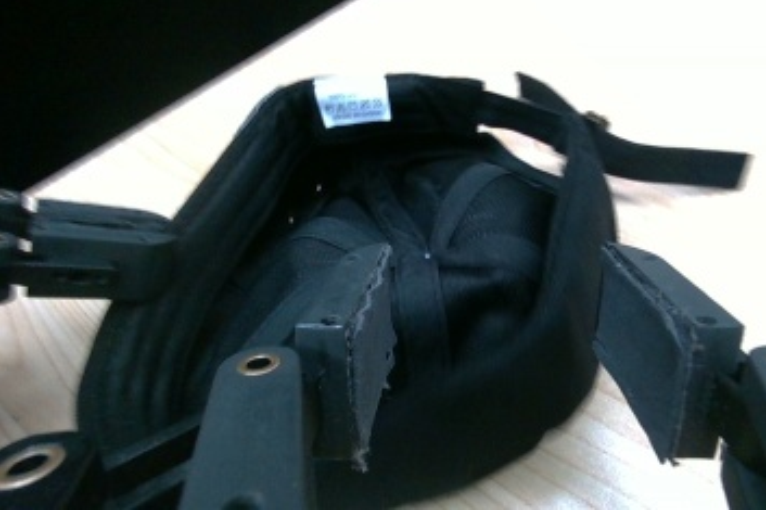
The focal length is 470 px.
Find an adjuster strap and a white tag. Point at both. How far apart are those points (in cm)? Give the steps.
Adjuster strap: pixel (649, 153), depth ≈ 21.2 cm
White tag: pixel (352, 98), depth ≈ 20.1 cm
Difference across the image ≈ 13.3 cm
Depth difference = 21.2 - 20.1 = 1.1 cm
Straight-line distance = sqrt(difference across the image^2 + depth difference^2) = sqrt(13.3^2 + 1.1^2) = 13.3 cm
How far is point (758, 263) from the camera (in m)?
0.181
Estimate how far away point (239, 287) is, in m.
0.184
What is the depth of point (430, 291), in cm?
13.3
